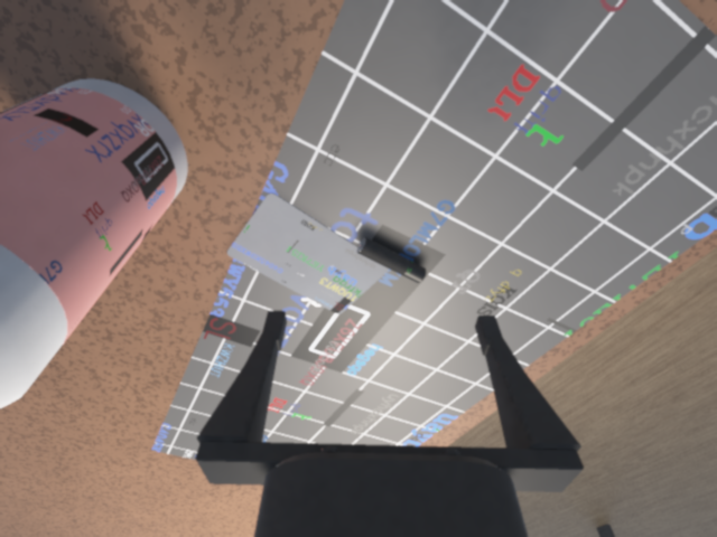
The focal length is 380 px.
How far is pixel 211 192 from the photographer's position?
0.678 ft

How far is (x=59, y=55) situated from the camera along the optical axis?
165mm

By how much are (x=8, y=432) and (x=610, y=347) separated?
1629mm

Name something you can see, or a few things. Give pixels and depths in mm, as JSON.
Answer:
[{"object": "battery", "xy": [391, 260], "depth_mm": 222}, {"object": "card", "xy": [304, 255], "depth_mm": 232}]

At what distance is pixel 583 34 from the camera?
0.158 metres

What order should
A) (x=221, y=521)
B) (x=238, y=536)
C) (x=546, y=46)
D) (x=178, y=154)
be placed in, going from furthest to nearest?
1. (x=238, y=536)
2. (x=221, y=521)
3. (x=178, y=154)
4. (x=546, y=46)

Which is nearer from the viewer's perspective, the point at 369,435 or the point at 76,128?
the point at 76,128

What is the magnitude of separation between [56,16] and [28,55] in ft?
0.079

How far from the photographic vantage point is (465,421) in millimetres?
356

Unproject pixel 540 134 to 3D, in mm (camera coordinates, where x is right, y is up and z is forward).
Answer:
(88, 65, 185)

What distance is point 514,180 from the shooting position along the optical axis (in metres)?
0.200

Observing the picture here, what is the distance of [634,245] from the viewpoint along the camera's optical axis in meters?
0.226

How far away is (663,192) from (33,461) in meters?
0.615

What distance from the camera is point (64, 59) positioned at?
16.6 cm

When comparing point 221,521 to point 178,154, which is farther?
point 221,521

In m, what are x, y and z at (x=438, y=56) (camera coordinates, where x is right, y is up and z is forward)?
(0.034, 0.091, 0.164)

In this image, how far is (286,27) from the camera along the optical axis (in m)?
0.158

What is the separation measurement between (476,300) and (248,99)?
7.19 inches
